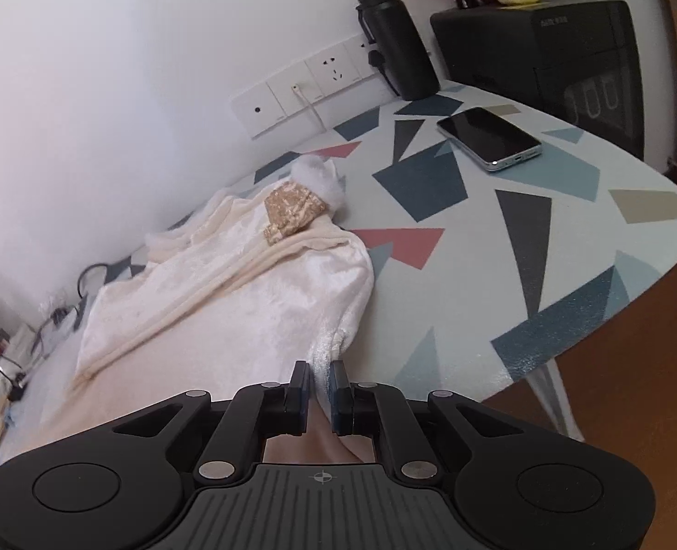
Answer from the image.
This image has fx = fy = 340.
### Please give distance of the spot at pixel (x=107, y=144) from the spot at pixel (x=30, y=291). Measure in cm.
~54.4 cm.

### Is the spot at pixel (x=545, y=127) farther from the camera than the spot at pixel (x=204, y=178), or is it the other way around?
The spot at pixel (x=204, y=178).

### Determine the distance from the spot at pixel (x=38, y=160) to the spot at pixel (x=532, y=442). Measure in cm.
~93.5 cm.

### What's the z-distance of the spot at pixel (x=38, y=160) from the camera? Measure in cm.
~54.3 cm.

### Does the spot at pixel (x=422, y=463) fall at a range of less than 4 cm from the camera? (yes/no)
No.

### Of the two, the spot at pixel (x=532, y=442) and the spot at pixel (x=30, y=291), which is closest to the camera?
The spot at pixel (x=532, y=442).

